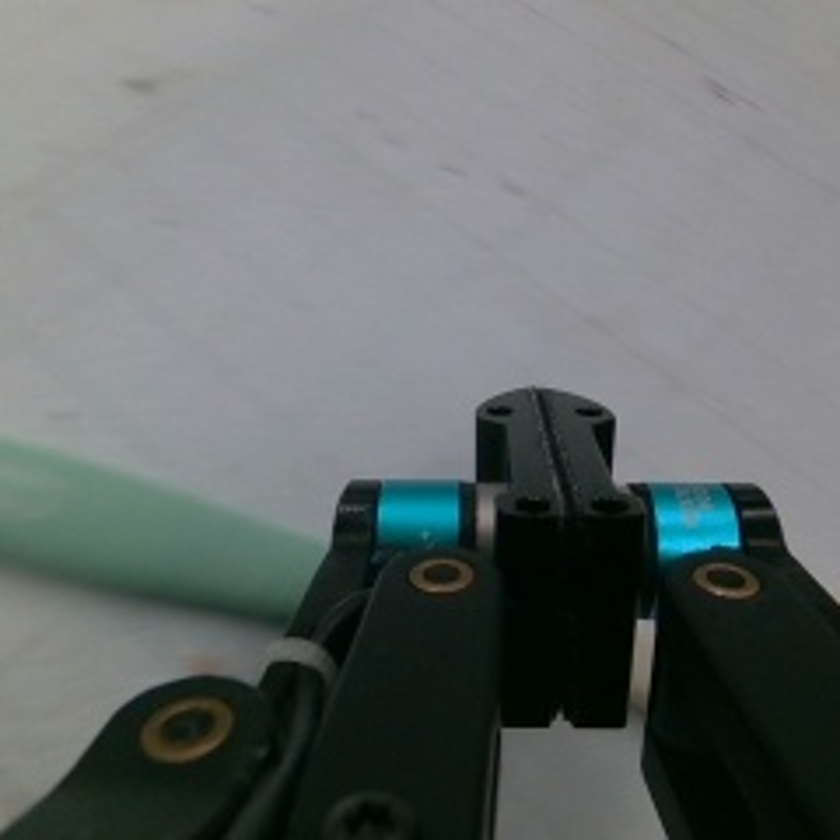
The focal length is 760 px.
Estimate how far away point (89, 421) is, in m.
0.130
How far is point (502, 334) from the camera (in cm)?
15.1
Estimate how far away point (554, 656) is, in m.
0.079
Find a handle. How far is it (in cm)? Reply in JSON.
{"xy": [36, 509], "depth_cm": 11.9}
